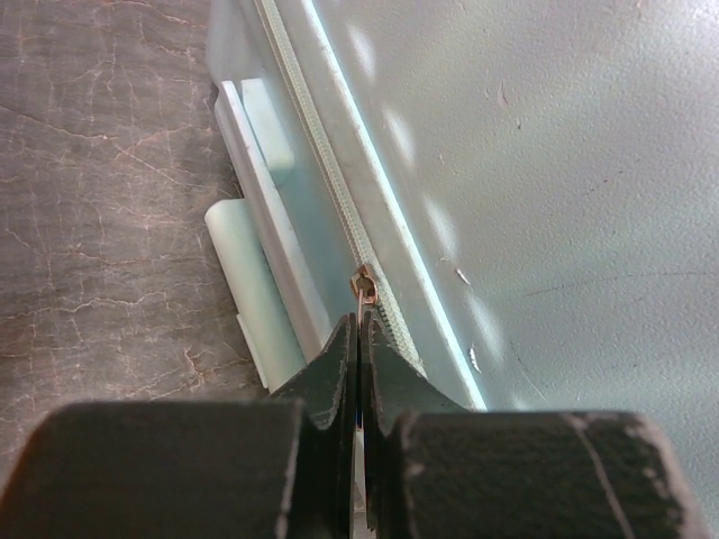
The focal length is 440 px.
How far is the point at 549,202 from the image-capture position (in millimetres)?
105

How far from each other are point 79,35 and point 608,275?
314 millimetres

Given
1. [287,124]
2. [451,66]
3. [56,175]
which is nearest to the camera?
[451,66]

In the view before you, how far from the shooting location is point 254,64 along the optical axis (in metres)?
0.19

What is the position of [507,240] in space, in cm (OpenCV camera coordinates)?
(3.7, -0.8, 11.5)

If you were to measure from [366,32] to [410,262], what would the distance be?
73 mm

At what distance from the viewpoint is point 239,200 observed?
0.24 m

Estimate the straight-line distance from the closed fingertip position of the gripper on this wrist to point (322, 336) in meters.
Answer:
0.04

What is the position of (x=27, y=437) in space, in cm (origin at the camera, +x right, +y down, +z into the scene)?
(-15.3, 7.5, 19.7)

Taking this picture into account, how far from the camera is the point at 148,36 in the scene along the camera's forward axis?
281mm

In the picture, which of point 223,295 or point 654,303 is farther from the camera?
point 223,295

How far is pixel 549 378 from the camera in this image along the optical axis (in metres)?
0.11

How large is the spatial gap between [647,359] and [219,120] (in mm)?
193

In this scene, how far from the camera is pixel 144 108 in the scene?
0.870 ft

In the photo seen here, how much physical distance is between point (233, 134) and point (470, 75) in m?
0.12

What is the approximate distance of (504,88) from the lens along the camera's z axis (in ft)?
0.36

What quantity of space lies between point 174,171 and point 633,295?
0.815 ft

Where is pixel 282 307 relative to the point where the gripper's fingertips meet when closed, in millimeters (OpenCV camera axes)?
(-42, 0, 83)

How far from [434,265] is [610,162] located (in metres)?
0.06

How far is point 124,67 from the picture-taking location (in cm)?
26.7

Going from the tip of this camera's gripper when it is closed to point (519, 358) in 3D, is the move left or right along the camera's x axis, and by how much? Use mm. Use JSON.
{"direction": "right", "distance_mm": 43}

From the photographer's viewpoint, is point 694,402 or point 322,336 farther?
point 322,336

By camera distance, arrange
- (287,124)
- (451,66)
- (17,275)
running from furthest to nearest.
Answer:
(17,275) → (287,124) → (451,66)

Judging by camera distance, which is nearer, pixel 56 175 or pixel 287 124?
pixel 287 124

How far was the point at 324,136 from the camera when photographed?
15.8cm

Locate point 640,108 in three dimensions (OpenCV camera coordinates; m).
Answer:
(0.056, -0.033, 0.089)

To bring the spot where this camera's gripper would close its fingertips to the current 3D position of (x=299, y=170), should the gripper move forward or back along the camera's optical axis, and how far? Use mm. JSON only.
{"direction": "forward", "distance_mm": 32}
